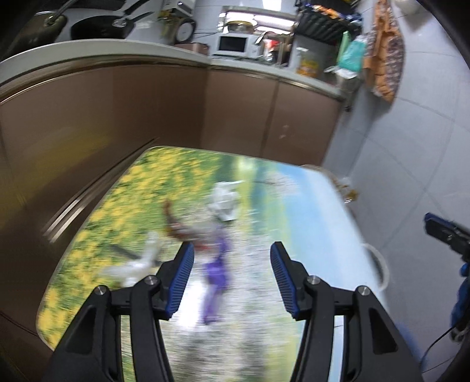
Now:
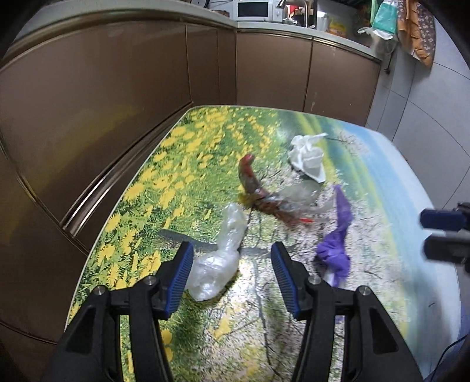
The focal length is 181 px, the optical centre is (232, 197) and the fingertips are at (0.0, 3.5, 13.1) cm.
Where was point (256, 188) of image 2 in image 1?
[171, 223]
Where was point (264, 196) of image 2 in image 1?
[178, 228]
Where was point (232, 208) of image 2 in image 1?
[153, 235]
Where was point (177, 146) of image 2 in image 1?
[133, 183]
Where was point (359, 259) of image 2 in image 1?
[245, 280]
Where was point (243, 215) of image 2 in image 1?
[159, 240]
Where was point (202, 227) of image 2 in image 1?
[138, 245]
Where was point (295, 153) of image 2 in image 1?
[213, 197]
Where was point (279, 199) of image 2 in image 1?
[188, 231]
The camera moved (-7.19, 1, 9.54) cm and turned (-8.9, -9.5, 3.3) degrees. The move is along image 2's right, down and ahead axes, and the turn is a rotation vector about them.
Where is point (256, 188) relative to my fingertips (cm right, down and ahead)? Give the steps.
Same point in image 1: (171, 223)
Lens distortion: small
Without the rotation = (171, 223) rotated by (8.9, 9.5, -3.3) degrees = (204, 197)
Disparity in x = 204 - 256 = -52 px
Pixels from centre = 204 - 232 = -28 px
Depth = (focal length × move right - pixels from centre × move ahead) / disparity = (181 × (-7.19) - (-28) × 9.54) / (-52) = (-1301.39 - (-267.12)) / (-52) = -1034.27 / (-52) = 19.9 cm
Right of the camera = (x - centre x) × depth / focal length = (256 - 232) × 19.9 / 181 = 2.6 cm
Down from the camera = (y - centre y) × depth / focal length = (188 - 197) × 19.9 / 181 = -1.0 cm
Offset = (right, down, depth) - fingertips = (2.6, -1.0, 19.9) - (0.0, 3.5, 13.1) = (2.6, -4.5, 6.8) cm
Between the fingers? no
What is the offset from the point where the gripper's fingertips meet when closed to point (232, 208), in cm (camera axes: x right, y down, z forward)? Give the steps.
Same point in image 1: (153, 235)
Lens distortion: too large to triangulate
Depth ≈ 16.7 cm
Right of the camera = (x - centre x) × depth / focal length = (232 - 232) × 16.7 / 181 = 0.0 cm
Down from the camera = (y - centre y) × depth / focal length = (208 - 197) × 16.7 / 181 = 1.0 cm
Offset = (right, down, depth) - fingertips = (0.0, 1.0, 16.7) - (0.0, 3.5, 13.1) = (0.0, -2.5, 3.6) cm
Between the fingers? no
